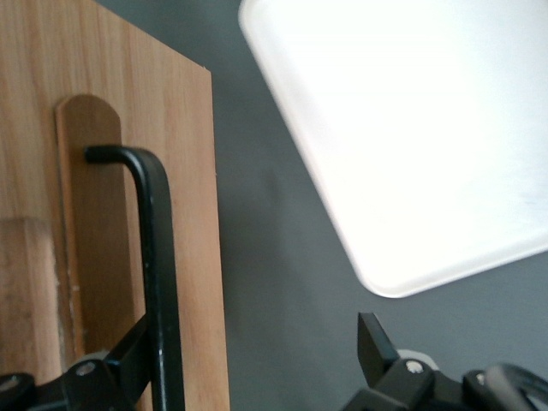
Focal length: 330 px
larger camera distance pixel column 193, row 325 or the handle seen at column 158, row 258: Pixel column 193, row 325.
viewer distance to pixel column 55, row 25: 12.9 cm.
farther from camera (pixel column 240, row 286 vs pixel column 417, row 269): Pixel column 240, row 286.
Euclidean the handle seen at column 158, row 258–pixel column 193, row 325: 8.8 cm.
viewer distance to pixel column 187, row 217: 19.6 cm.
depth at pixel column 327, row 190: 37.8 cm.
pixel column 431, row 253 camera range: 34.8 cm.
estimated 3D distance, pixel column 187, row 217 to pixel column 431, row 253: 26.8 cm.
